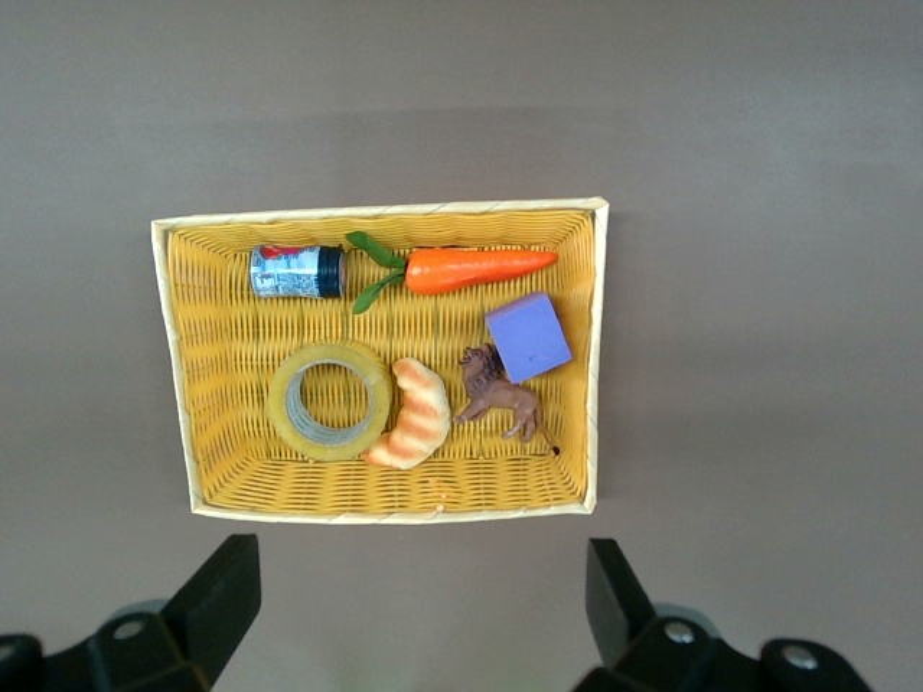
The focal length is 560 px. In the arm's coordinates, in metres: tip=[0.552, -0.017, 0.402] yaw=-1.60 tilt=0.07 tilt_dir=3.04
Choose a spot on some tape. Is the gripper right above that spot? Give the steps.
Tape: at (322, 443)
Where the gripper would land: (452, 335)
Gap right in the image ~ -0.122 m
Gap up in the image ~ -0.095 m
Image right, in the arm's axes = (cos(yaw), sin(yaw)) = (cos(-1.60), sin(-1.60)) = (-0.029, -1.000)
Image up, in the arm's axes = (-sin(yaw), cos(yaw)) = (1.000, -0.029)
Move = gap right * image right + gap up * image up = -0.122 * (-0.029, -1.000) + (-0.095) * (1.000, -0.029) = (-0.091, 0.125) m
New position = tip + move = (0.552, -0.017) + (-0.091, 0.125) = (0.461, 0.108) m
Length of the move = sqrt((-0.091)**2 + 0.125**2) = 0.155 m
Lined up (within 0.02 m)? 0.155 >= 0.02, so no
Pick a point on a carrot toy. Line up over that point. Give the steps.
Carrot toy: at (434, 270)
Where the gripper would land: (452, 335)
Gap right in the image ~ -0.015 m
Gap up in the image ~ 0.066 m
Image right, in the arm's axes = (cos(yaw), sin(yaw)) = (cos(-1.60), sin(-1.60)) = (-0.029, -1.000)
Image up, in the arm's axes = (-sin(yaw), cos(yaw)) = (1.000, -0.029)
Move = gap right * image right + gap up * image up = -0.015 * (-0.029, -1.000) + 0.066 * (1.000, -0.029) = (0.066, 0.013) m
New position = tip + move = (0.552, -0.017) + (0.066, 0.013) = (0.618, -0.004) m
Length of the move = sqrt(0.066**2 + 0.013**2) = 0.067 m
Lined up to begin with (within 0.02 m)? 0.067 >= 0.02, so no
